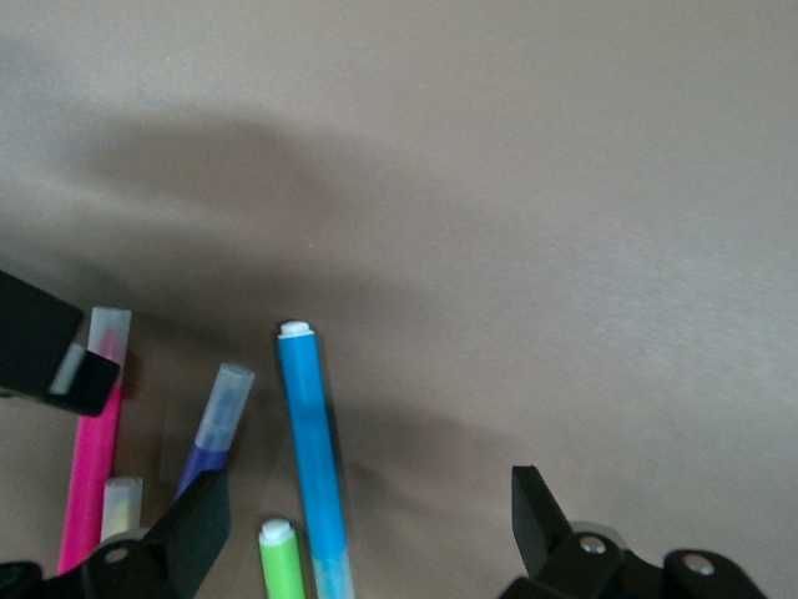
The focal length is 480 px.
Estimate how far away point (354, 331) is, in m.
0.209
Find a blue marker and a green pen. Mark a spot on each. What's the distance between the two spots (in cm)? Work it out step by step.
Blue marker: pixel (313, 456), depth ≈ 19.9 cm
Green pen: pixel (283, 563), depth ≈ 20.1 cm
Offset across the image ≈ 4.8 cm
Depth offset = 20.1 − 19.9 = 0.2 cm
Total distance = √(offset across the image² + depth offset²) = √(4.8² + 0.2²) = 4.8 cm
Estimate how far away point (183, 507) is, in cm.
12.4
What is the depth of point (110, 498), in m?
0.212
